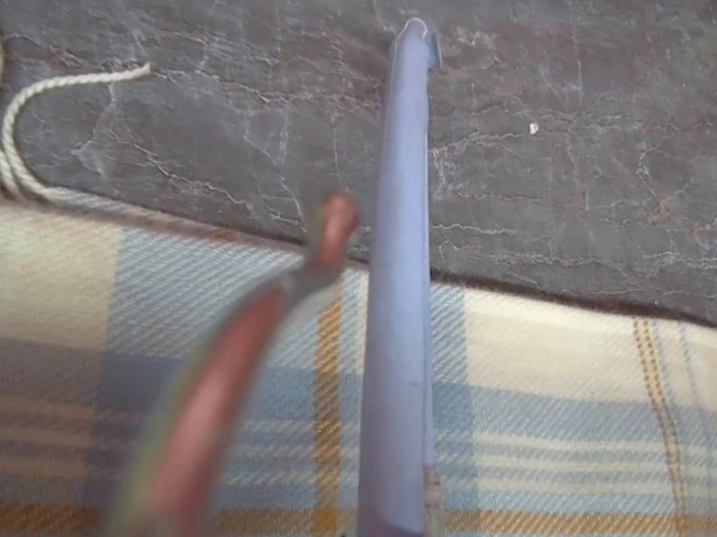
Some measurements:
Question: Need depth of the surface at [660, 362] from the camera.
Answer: Maybe 25.0 cm.

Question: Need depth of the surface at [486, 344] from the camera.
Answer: Maybe 22.8 cm.

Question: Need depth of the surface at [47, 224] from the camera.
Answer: Maybe 18.0 cm.

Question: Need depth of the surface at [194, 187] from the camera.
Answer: Maybe 22.8 cm.

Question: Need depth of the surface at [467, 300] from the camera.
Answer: Maybe 23.2 cm.

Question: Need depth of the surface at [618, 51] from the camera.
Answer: Maybe 35.9 cm.

